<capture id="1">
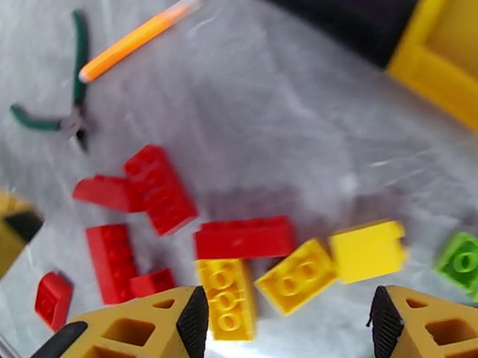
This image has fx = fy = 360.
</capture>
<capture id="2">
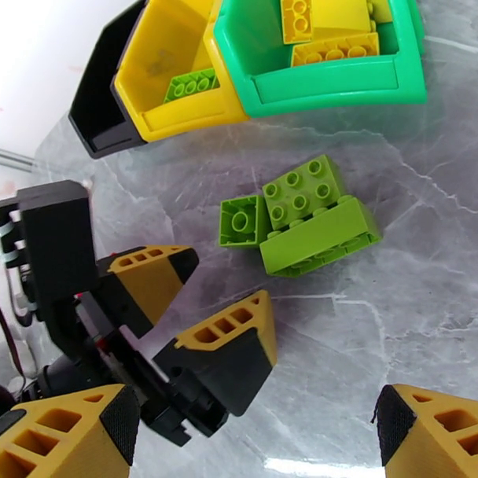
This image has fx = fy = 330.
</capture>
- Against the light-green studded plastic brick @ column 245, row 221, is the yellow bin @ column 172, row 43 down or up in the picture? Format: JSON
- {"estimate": "up"}
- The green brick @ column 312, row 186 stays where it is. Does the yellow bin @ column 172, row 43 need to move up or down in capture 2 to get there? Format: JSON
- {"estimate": "down"}
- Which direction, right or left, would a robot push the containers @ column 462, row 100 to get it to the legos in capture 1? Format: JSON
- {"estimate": "left"}
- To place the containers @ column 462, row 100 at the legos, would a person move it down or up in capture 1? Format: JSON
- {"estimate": "down"}
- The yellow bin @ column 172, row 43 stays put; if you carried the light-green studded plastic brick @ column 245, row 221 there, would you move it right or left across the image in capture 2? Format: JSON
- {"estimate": "left"}
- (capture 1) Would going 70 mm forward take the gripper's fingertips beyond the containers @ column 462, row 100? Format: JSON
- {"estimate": false}
